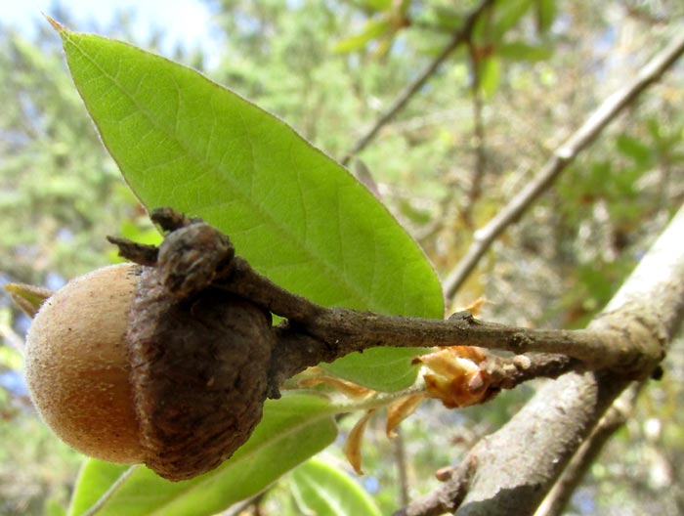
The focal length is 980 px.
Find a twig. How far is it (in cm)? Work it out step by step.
Position in the image: (373, 329)
Opposite edges: (119, 251), (655, 365)
Size in pixels = sqrt((655 - 119)^2 + (365 - 251)^2) = 548 px
Physical size: about 3.9 cm
Distance from the camera = focal length * physical size / size in pixels = 980 * 3.9 / 548 = 7.0 cm
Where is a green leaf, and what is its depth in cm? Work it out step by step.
Position in the image: (256, 190)
Opposite edges: (60, 31), (441, 316)
Size in pixels = sqrt((441 - 60)^2 + (316 - 31)^2) = 476 px
Physical size: about 3.8 cm
Distance from the camera = focal length * physical size / size in pixels = 980 * 3.8 / 476 = 7.8 cm
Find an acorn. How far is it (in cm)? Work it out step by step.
Position in the image: (150, 367)
Opposite edges: (27, 348), (268, 387)
Size in pixels = sqrt((268 - 27)^2 + (387 - 348)^2) = 244 px
Physical size: about 1.7 cm
Distance from the camera = focal length * physical size / size in pixels = 980 * 1.7 / 244 = 6.8 cm
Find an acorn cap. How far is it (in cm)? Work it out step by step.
Position in the image: (194, 375)
Opposite edges: (194, 475), (200, 291)
Size in pixels = sqrt((200 - 194)^2 + (475 - 291)^2) = 184 px
Physical size: about 1.3 cm
Distance from the camera = focal length * physical size / size in pixels = 980 * 1.3 / 184 = 6.9 cm
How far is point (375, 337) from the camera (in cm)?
7.2
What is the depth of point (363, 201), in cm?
8.1
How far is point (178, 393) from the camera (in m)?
0.066
